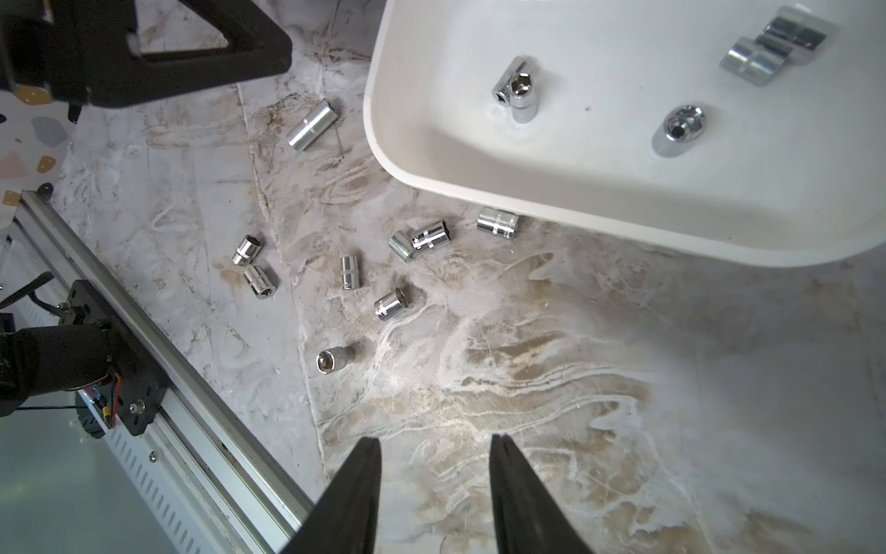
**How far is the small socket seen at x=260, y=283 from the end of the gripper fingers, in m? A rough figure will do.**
Distance is 0.24 meters.

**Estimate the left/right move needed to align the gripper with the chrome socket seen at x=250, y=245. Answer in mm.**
From here, 171 millimeters to the left.

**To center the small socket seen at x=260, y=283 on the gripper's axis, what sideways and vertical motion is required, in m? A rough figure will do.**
It's 0.16 meters to the left and 0.04 meters down.

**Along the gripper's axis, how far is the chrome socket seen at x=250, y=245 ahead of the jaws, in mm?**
Around 199 millimeters forward.

